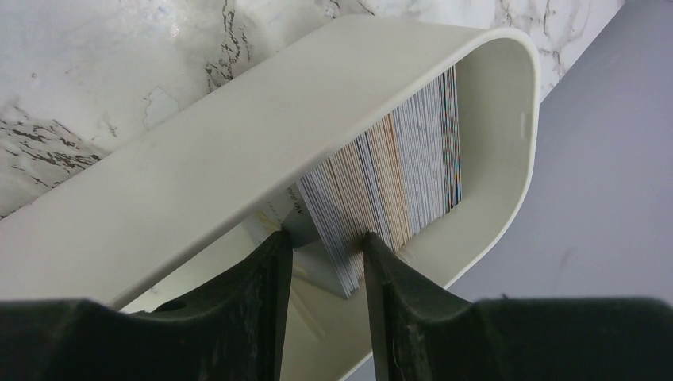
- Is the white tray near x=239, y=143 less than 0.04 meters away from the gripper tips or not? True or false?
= False
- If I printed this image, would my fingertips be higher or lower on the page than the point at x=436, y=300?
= Higher
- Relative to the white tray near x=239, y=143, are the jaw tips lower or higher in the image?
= Lower
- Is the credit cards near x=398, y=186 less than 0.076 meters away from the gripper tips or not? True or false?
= True
